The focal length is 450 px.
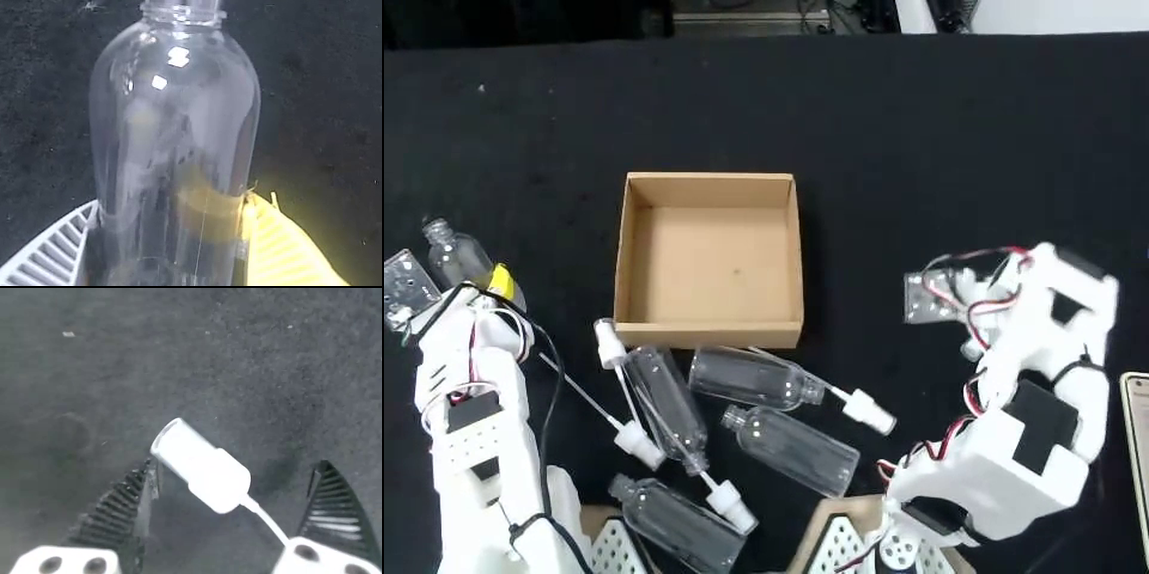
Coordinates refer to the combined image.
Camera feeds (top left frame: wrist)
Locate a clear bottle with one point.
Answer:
[173, 138]

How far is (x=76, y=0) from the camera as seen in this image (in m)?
0.252

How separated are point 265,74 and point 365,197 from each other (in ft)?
0.277

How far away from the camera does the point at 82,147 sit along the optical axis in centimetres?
20.4

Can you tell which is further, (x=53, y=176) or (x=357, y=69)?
(x=357, y=69)

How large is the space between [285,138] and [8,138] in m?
0.134

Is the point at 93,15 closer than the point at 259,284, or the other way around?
the point at 259,284

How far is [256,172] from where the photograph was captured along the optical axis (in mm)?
222

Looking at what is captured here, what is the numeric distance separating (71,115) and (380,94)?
0.178 m

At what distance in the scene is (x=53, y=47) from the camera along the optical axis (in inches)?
9.07

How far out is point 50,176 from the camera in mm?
193

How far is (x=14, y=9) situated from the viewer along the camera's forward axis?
0.238 m

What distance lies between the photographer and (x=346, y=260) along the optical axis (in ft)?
0.682

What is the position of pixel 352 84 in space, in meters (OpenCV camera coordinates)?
(0.095, -0.035, 0.270)

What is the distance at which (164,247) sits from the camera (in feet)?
0.361

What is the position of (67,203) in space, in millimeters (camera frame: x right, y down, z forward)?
(-51, 26, 188)

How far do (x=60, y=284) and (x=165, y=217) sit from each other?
28 millimetres

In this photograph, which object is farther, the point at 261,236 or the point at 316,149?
the point at 316,149
